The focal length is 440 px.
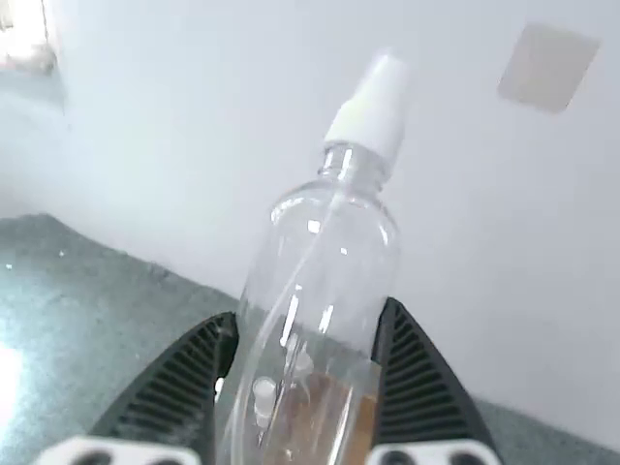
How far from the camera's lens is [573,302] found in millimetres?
441

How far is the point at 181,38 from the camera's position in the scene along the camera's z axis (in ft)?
1.595

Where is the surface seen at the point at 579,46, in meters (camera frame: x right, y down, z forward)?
(0.203, -0.146, 0.340)

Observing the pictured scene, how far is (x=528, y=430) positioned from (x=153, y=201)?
0.550 meters

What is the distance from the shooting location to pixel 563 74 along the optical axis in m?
0.354

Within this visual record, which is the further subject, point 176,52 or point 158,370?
point 176,52

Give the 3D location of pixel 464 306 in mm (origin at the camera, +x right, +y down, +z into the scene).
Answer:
(165, 83, 498)

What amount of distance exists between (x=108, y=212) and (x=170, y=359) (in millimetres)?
645

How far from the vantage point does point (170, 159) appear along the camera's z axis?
22.77 inches

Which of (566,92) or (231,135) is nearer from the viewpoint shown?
(566,92)

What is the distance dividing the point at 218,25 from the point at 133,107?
17.4 centimetres

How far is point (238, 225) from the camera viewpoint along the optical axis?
0.580 metres

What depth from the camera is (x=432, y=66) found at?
0.396m

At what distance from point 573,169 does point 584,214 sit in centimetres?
4.5

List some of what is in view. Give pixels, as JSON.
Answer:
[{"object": "clear bottle", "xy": [320, 252]}]

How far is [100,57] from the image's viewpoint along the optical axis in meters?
0.544

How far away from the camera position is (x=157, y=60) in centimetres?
51.4

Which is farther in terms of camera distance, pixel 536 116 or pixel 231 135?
pixel 231 135
